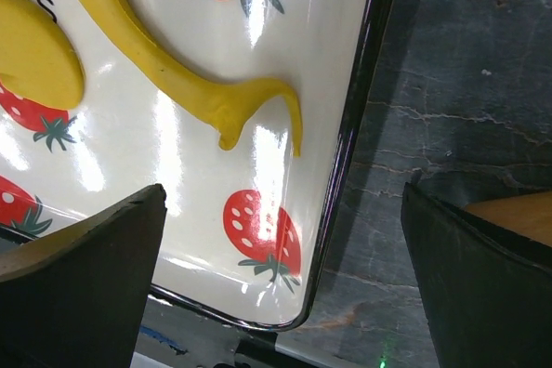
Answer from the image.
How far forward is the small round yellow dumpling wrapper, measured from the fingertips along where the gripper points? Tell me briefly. Around 5.4 cm forward.
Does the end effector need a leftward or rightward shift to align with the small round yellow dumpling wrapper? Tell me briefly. Left, I think.
